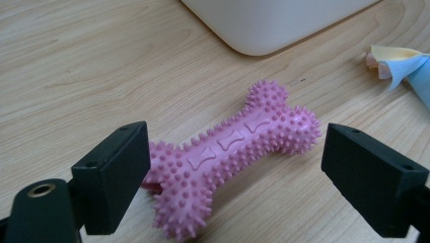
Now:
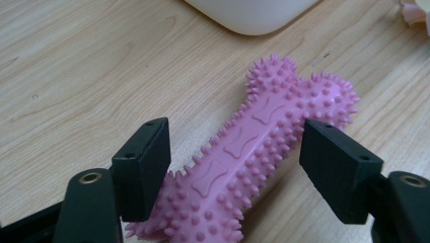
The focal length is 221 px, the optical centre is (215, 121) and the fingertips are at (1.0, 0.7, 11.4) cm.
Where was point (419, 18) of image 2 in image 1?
[375, 65]
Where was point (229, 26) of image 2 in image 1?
[232, 45]
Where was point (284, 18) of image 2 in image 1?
[275, 46]
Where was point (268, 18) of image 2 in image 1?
[263, 44]
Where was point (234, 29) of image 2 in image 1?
[235, 48]
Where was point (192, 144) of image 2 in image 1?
[189, 128]
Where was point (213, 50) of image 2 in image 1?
[216, 60]
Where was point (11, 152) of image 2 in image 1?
[42, 110]
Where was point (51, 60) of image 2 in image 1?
[84, 46]
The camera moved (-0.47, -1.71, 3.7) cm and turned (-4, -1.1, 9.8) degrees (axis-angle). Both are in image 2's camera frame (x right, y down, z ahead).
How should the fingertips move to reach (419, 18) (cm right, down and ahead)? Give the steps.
Match in image 1: (375, 65)
Lens distortion: small
Corrected for the turn = (375, 65) rotated by (4, 1.1, -9.8) degrees = (372, 19)
Parallax in x = 372 - 419 = -47 px
Pixels from centre = 372 - 215 = 157 px
Depth = (focal length * move right - pixels from centre * move ahead) / parallax = (221 * (-0.47) - 157 * 3.7) / (-47) = (-103.87 - 580.9) / (-47) = -684.77 / (-47) = 14.6 cm
Right of the camera ~ 13.6 cm
Down from the camera ~ -6.9 cm
From the fingertips = (right, down, depth) - fingertips = (13.6, -6.9, 14.6) - (1.0, 0.7, 11.4) = (12.6, -7.6, 3.2) cm
Between the fingers? no
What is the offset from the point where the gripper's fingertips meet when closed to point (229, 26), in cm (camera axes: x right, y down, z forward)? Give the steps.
Match in image 1: (232, 45)
Lens distortion: small
Corrected for the turn = (232, 45) rotated by (4, 1.1, -9.8) degrees = (222, 25)
Parallax in x = 222 - 229 = -7 px, too small to triangulate
Depth ~ 15.8 cm
Right of the camera = (x - centre x) * depth / focal length = (229 - 215) * 15.8 / 221 = 1.0 cm
Down from the camera = (y - centre y) * depth / focal length = (26 - 121) * 15.8 / 221 = -6.8 cm
From the fingertips = (right, down, depth) - fingertips = (1.0, -6.8, 15.8) - (1.0, 0.7, 11.4) = (0.0, -7.5, 4.4) cm
Between the fingers? no
